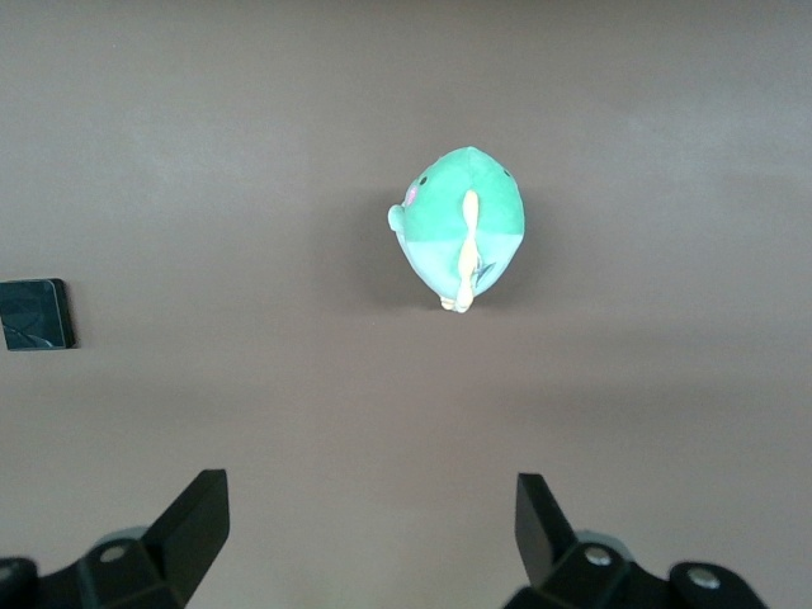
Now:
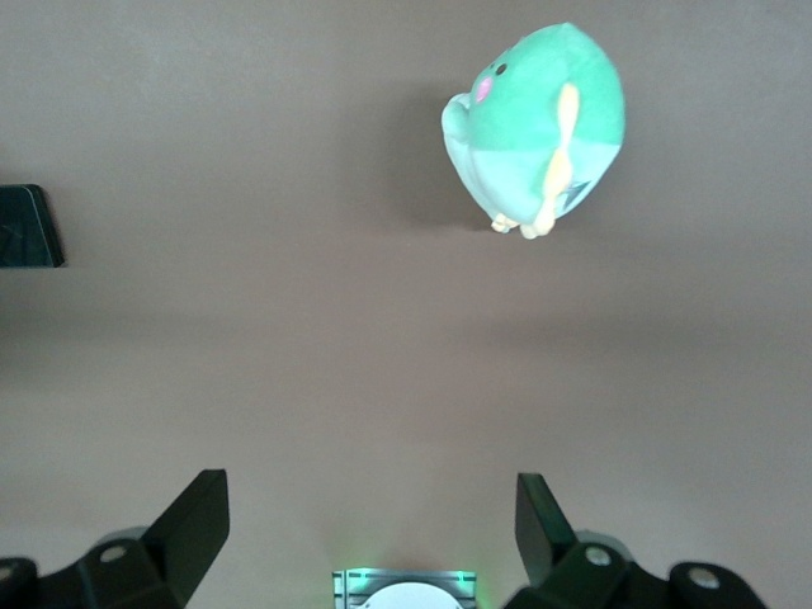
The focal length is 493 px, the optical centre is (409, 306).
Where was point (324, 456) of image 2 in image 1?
[300, 525]
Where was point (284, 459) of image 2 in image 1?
[263, 530]
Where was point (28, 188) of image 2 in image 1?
[52, 281]
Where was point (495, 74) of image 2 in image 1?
[419, 184]
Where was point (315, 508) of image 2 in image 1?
[292, 581]
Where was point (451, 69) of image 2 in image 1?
[402, 179]
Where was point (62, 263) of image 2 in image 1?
[74, 344]
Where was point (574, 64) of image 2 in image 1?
[475, 176]
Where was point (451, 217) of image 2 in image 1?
[408, 299]
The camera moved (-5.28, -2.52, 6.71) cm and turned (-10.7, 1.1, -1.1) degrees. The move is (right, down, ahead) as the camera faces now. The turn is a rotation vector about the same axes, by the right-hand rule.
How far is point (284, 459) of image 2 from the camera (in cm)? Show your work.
In image 1: (263, 530)
Lens distortion: small
Without the rotation = (263, 530) rotated by (10.7, -1.1, 1.1) degrees = (259, 425)
Shift in y = 425 − 459 = -34 px
Pixels from centre = 425 − 306 = 119 px
Depth = (focal length × move down − pixels from centre × move ahead) ÷ shift = (493 × (-2.52) − 119 × 6.71) ÷ (-34) = (-1242.36 − 798.49) ÷ (-34) = -2040.85 ÷ (-34) = 60.0 cm
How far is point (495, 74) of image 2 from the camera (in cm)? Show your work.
In image 1: (419, 184)
Lens distortion: small
Without the rotation = (419, 184) rotated by (10.7, -1.1, 1.1) degrees = (413, 80)
Shift in x = 413 − 495 = -82 px
Pixels from centre = 413 − 409 = 4 px
Depth = (focal length × move right − pixels from centre × move ahead) ÷ shift = (493 × (-5.28) − 4 × 6.71) ÷ (-82) = (-2603.04 − 26.84) ÷ (-82) = -2629.88 ÷ (-82) = 32.1 cm
